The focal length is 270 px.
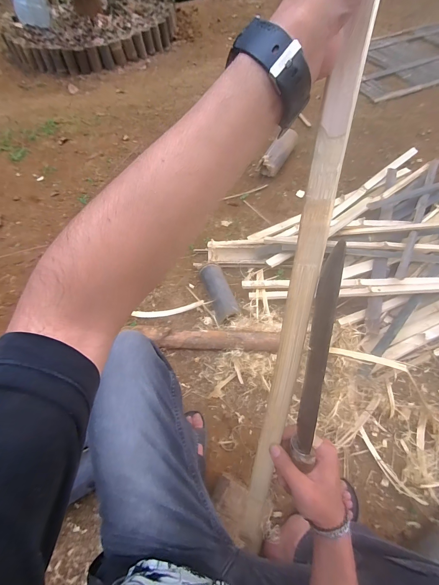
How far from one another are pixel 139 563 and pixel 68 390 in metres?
0.425

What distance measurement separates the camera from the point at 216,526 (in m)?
0.465

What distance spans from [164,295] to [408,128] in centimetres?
173.2

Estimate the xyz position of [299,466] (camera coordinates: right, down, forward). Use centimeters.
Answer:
(9.3, 20.2, 31.4)

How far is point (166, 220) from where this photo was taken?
185 mm

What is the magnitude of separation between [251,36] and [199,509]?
605 mm

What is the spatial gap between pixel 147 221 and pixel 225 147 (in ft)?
0.240

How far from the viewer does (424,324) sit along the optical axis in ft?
2.881

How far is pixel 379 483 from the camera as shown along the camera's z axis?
69.3cm

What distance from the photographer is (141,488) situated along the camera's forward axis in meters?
0.428

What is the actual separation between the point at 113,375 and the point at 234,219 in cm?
97.0

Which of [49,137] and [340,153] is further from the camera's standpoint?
[49,137]

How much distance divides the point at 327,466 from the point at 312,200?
0.298m

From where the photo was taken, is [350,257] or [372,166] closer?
[350,257]

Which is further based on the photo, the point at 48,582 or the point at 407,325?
the point at 407,325

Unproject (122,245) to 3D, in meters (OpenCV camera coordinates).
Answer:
(-0.063, -0.030, 0.175)

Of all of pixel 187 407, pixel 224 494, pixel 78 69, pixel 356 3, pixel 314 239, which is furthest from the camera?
pixel 78 69

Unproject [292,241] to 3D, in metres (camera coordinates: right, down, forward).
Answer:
(0.304, -0.210, 1.124)

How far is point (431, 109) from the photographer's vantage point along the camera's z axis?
165.5cm

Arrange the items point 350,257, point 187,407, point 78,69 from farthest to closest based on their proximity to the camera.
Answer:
point 78,69 > point 350,257 > point 187,407

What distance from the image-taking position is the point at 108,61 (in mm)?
1986

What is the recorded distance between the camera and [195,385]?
0.852 metres

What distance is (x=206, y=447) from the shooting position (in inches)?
29.36
